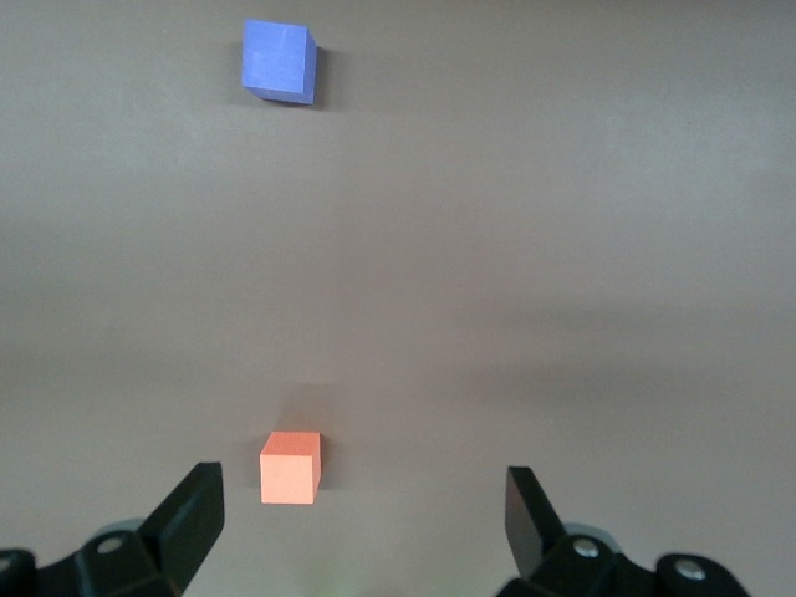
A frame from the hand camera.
<question>Is the gripper's left side, from the camera's view, the side facing the orange cube located at 290,467?</question>
<answer>yes</answer>
<question>Suppose the orange cube located at 290,467 is slid to the left in the camera's view while the gripper stays still. Relative to the gripper, is the orange cube located at 290,467 moving toward it or away from it?</question>
<answer>away from it</answer>
